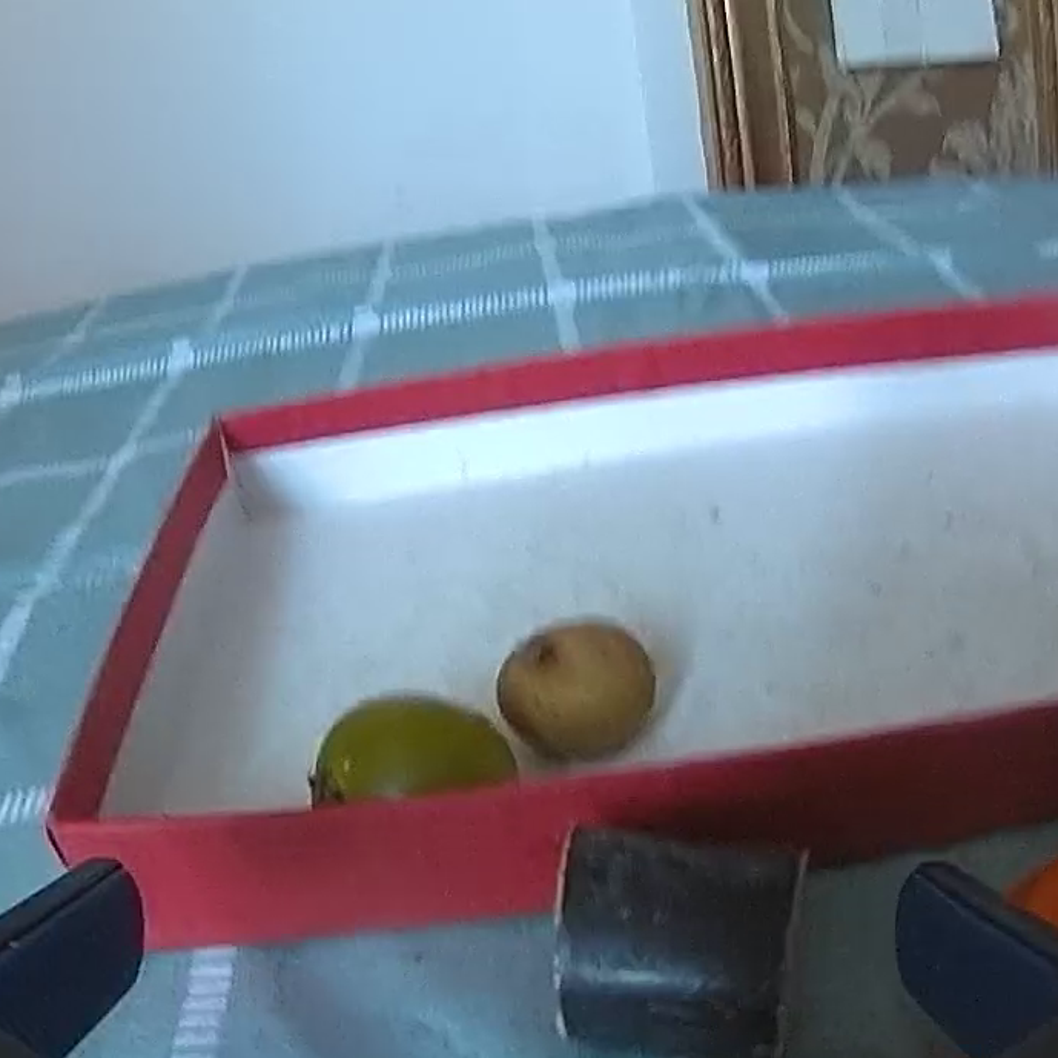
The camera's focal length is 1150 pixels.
Prompt: Is the dark cylinder @ column 676, row 965 the wrong answer to 'which is more to the right in this image, the dark cylinder @ column 676, row 965 or the green fruit @ column 415, row 750?'
Response: No.

Prompt: Would it be wrong to deny that the green fruit @ column 415, row 750 is to the right of the brown fruit @ column 576, row 688, from the camera's perspective?
Response: No.

Prompt: Turn the image a quarter turn counterclockwise. Which of the green fruit @ column 415, row 750 or the dark cylinder @ column 676, row 965 would then be further right?
Response: The dark cylinder.

Prompt: Suppose the gripper picks items starting from the bottom of the frame and working up. Which of the green fruit @ column 415, row 750 or the dark cylinder @ column 676, row 965 does it pick first?
Response: The dark cylinder.

